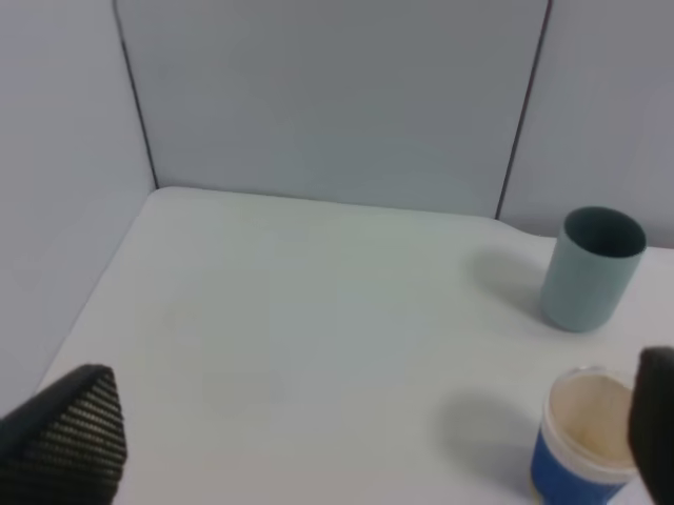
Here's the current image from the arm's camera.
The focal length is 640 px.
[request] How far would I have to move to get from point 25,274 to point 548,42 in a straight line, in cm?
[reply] ~49.0 centimeters
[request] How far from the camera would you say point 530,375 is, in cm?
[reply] ~54.4 centimeters
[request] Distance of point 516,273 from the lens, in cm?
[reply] ~65.2 centimeters
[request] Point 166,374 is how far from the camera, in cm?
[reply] ~52.6 centimeters
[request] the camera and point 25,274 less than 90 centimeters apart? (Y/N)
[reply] Y
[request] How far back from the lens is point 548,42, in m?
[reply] ~0.586 meters
